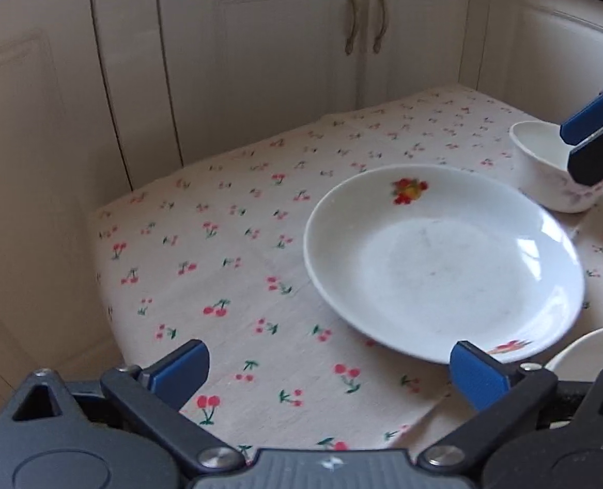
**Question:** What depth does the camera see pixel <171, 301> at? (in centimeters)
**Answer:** about 23.8 cm

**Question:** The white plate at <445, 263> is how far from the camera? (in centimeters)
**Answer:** about 25.2 cm

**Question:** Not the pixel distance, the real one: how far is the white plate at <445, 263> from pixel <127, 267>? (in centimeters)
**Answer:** about 22.6 cm

